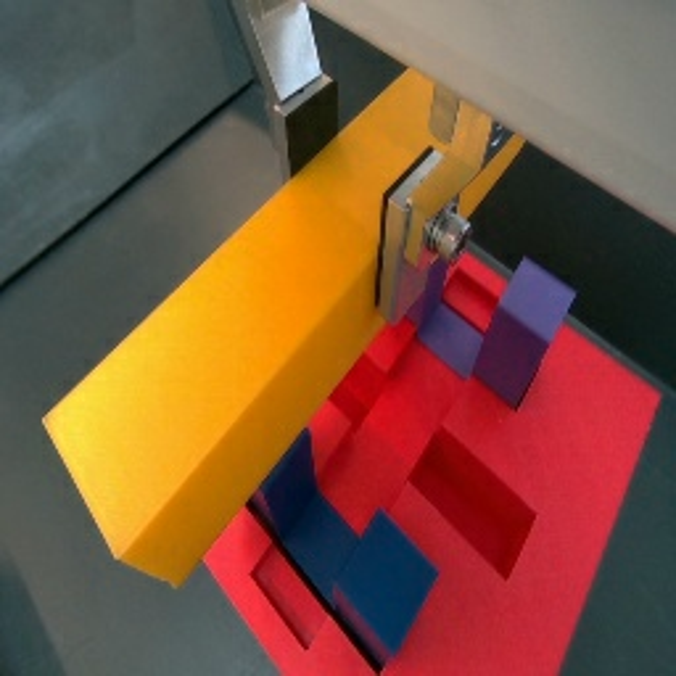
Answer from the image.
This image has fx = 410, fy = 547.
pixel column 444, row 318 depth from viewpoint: 28.8 cm.
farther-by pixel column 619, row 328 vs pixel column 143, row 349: 21.4 cm.
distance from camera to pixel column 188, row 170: 43.1 cm.
